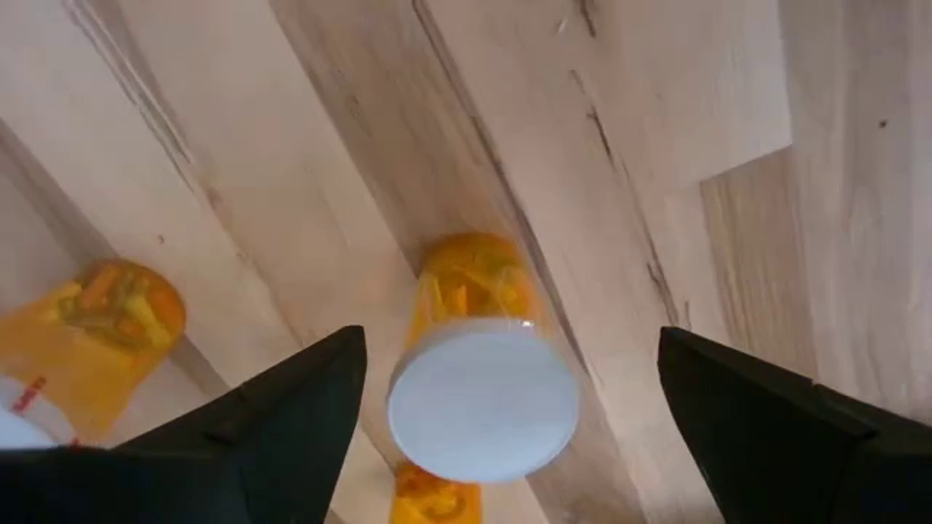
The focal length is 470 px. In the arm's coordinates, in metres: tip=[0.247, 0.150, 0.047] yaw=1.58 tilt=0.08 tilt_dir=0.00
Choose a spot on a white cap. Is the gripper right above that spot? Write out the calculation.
White cap: at (484, 398)
Going straight down, the gripper lands at: (519, 344)
Offset right in the image ≈ -0.008 m
Offset up in the image ≈ -0.012 m
Image right, in the arm's axes = (cos(yaw), sin(yaw)) = (cos(1.58), sin(1.58)) = (-0.009, 1.000)
Image up, in the arm's axes = (-sin(yaw), cos(yaw)) = (-1.000, -0.009)
Move = offset right × image right + offset up × image up = -0.008 × (-0.009, 1.000) + (-0.012) × (-1.000, -0.009) = (0.012, -0.008) m
New position = tip + move = (0.247, 0.150) + (0.012, -0.008) = (0.259, 0.142) m
Length of the move = √(0.012² + (-0.008)²) = 0.014 m
Lined up (within 0.02 m)? 0.014 < 0.02, so yes
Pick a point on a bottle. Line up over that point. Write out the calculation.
Bottle: at (89, 339)
Going straight down, the gripper lands at: (519, 344)
Offset right in the image ≈ -0.122 m
Offset up in the image ≈ -0.015 m
Image right, in the arm's axes = (cos(yaw), sin(yaw)) = (cos(1.58), sin(1.58)) = (-0.009, 1.000)
Image up, in the arm's axes = (-sin(yaw), cos(yaw)) = (-1.000, -0.009)
Move = offset right × image right + offset up × image up = -0.122 × (-0.009, 1.000) + (-0.015) × (-1.000, -0.009) = (0.016, -0.122) m
New position = tip + move = (0.247, 0.150) + (0.016, -0.122) = (0.263, 0.028) m
Length of the move = √(0.016² + (-0.122)²) = 0.123 m
Lined up before the move (within 0.02 m)? 0.123 ≥ 0.02, so no
